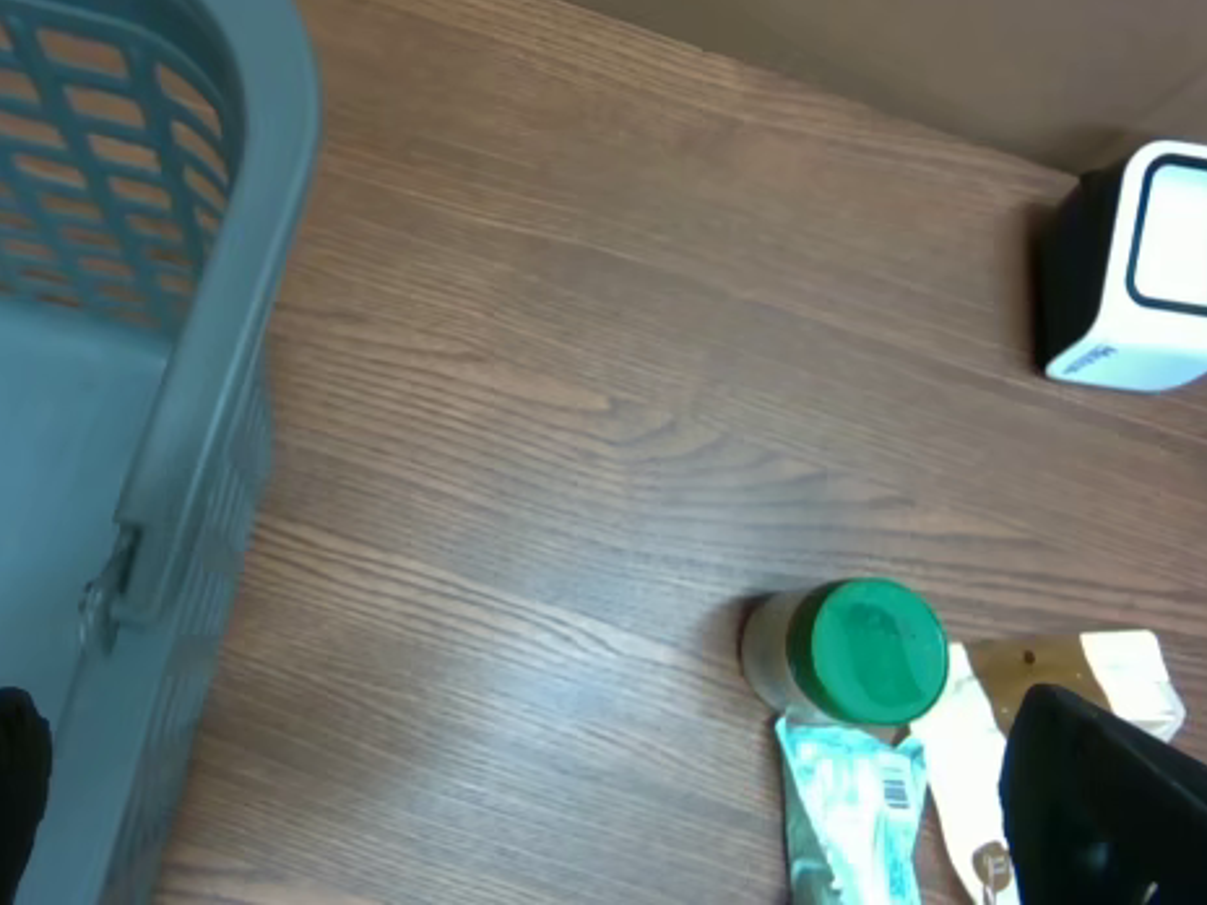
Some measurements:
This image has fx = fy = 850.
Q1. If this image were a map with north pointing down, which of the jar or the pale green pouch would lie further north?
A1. the pale green pouch

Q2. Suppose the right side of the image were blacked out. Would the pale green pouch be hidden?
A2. yes

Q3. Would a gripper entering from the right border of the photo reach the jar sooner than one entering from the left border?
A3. yes

